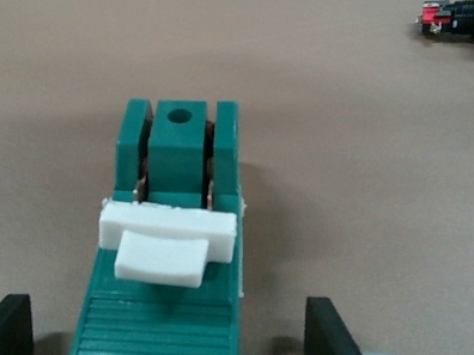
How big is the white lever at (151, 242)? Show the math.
True size ≈ 3.7 cm
Edge pixels: (100, 236), (233, 252)
Apparent size = √((233 - 100)² + (252 - 236)²) = 134 px
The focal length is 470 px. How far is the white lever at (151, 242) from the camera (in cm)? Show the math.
Distance = focal length × true size / apparent size = 470 × 3.7 / 134 = 13.0 cm
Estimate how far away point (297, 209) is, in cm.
19.4
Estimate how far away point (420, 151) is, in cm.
22.2
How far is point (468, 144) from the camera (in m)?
0.227
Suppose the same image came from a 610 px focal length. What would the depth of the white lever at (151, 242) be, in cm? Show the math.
Distance = focal length × true size / apparent size = 610 × 3.7 / 134 = 16.8 cm
